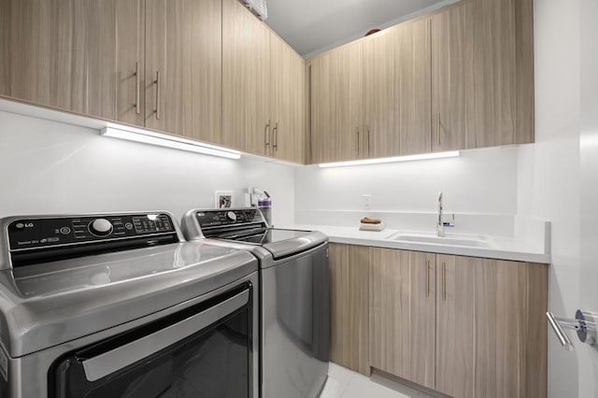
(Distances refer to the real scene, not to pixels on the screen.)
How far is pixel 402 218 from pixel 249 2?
194 centimetres

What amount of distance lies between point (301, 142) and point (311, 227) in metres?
0.79

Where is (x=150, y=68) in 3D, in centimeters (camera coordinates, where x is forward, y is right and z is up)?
(108, -67, 59)

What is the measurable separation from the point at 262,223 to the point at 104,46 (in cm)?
125

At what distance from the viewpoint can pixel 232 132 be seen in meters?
1.49

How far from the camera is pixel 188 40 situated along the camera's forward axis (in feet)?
4.03

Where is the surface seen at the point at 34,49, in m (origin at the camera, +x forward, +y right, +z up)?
(0.79, -0.87, 0.49)

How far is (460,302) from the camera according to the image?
1324mm

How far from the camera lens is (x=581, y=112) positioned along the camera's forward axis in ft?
2.41

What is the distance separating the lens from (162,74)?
1.12 meters

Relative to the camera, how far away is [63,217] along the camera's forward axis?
919 mm

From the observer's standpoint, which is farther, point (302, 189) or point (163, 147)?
point (302, 189)

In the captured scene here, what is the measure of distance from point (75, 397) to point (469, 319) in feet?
5.35

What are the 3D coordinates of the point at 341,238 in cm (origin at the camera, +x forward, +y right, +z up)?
(167, 30, -28)

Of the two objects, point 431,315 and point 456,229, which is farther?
point 456,229

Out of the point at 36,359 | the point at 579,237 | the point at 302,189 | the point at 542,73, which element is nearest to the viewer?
the point at 36,359

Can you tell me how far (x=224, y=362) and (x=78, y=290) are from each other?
1.74 ft

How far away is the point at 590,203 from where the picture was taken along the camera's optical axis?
63 centimetres

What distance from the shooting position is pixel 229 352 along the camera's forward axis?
34.1 inches

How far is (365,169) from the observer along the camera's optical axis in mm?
2197

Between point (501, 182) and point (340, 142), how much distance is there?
3.88ft

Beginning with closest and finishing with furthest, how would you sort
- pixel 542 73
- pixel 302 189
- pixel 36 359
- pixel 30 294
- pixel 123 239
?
pixel 36 359
pixel 30 294
pixel 123 239
pixel 542 73
pixel 302 189

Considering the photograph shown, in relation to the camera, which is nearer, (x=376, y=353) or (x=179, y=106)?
(x=179, y=106)
